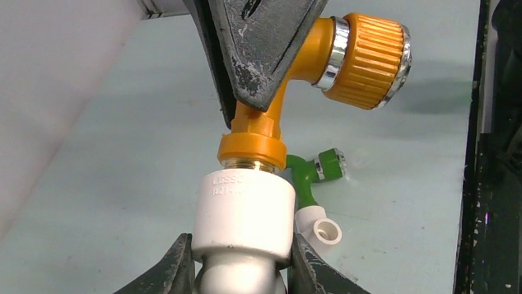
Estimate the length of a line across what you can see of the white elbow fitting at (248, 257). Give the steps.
Real size ≈ 3.2 cm
Edge pixels: (194, 253), (287, 260)
Apparent size = sqrt((287 - 194)^2 + (260 - 253)^2) = 93 px
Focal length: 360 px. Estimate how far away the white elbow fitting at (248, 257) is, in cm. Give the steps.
Distance from the camera = focal length * real size / apparent size = 360 * 3.2 / 93 = 12.4 cm
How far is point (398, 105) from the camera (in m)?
0.49
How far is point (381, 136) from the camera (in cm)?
47.5
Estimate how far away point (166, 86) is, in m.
0.69
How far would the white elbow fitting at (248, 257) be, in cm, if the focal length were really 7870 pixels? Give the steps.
Distance from the camera = focal length * real size / apparent size = 7870 * 3.2 / 93 = 270.8 cm
